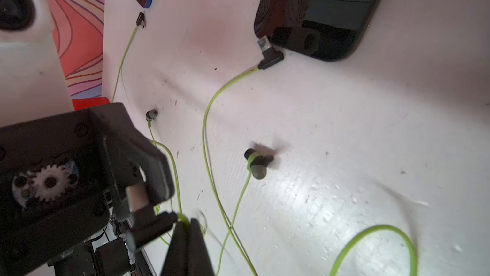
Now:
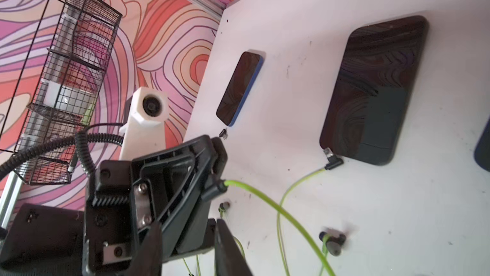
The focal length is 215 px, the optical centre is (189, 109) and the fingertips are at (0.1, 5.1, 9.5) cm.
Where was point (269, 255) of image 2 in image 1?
[196, 166]
